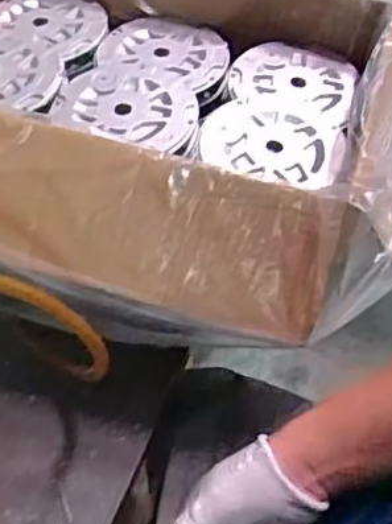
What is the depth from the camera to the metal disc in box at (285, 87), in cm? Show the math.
Opposite edges: (231, 64), (353, 97)
Actual span across the line of sight: about 12.7 cm
Apparent span = sqrt((353 - 231)^2 + (97 - 64)^2) = 126 px
Focal length: about 770 px
Distance from the camera = focal length * actual span / apparent span = 770 * 12.7 / 126 = 77.6 cm
